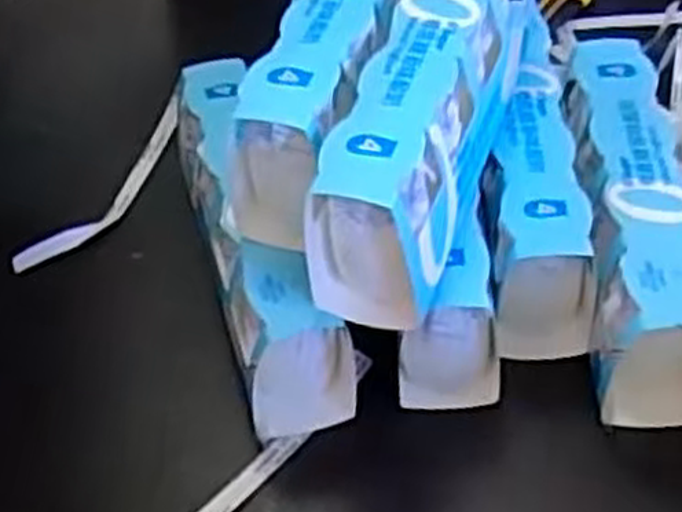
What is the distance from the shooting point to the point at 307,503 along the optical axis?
636mm

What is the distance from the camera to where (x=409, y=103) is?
578mm

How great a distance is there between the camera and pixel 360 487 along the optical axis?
0.645 meters

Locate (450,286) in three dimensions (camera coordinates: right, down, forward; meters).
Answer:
(0.063, 0.018, 0.615)

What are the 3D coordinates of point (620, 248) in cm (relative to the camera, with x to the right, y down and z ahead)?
(16.6, -0.4, 63.5)

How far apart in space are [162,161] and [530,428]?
1.193 feet

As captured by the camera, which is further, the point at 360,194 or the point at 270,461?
the point at 270,461

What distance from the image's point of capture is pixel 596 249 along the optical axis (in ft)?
2.154

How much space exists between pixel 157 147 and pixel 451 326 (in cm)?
33.4

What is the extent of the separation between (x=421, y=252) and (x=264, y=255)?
10.9 cm

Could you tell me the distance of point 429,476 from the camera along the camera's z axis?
0.648 meters

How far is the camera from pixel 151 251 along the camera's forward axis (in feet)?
2.555

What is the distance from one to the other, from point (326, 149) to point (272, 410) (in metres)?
0.185

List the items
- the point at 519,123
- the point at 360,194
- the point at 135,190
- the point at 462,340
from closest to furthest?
the point at 360,194 < the point at 462,340 < the point at 519,123 < the point at 135,190

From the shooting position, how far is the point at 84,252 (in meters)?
0.782

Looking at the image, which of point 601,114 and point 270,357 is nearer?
point 270,357

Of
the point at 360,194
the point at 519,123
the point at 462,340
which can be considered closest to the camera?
the point at 360,194

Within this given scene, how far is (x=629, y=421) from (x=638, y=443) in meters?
0.014

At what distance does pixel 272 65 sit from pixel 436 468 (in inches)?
10.37

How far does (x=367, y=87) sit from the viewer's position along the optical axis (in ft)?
1.948

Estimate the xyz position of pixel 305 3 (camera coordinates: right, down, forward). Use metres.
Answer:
(-0.022, -0.155, 0.652)

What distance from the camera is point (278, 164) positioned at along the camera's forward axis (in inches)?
23.84

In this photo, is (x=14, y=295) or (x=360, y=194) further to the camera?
(x=14, y=295)
